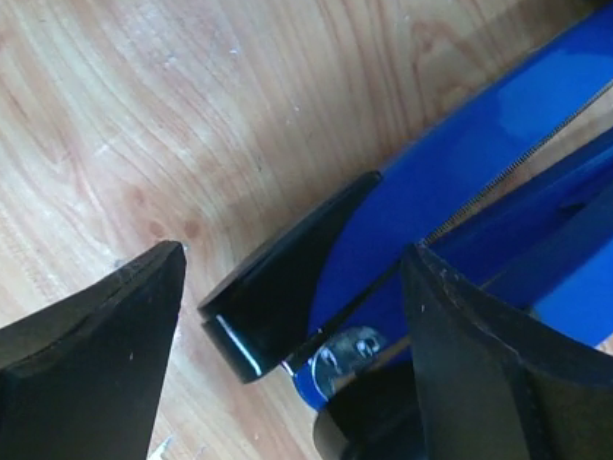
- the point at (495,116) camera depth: 5.6 inches
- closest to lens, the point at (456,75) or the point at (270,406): The point at (456,75)
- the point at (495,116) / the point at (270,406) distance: 4.8 inches
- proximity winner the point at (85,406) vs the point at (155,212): The point at (85,406)
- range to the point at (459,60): 6.7 inches
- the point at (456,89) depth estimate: 6.8 inches
